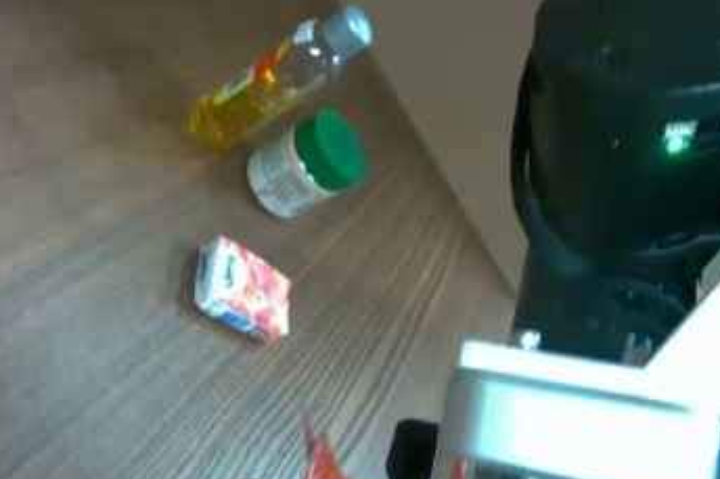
Q1. The jar — how wide is it in reality?
A1. roughly 2.4 in

Q2. How long does the jar measure from end to end?
A2. Estimated 3.9 in.

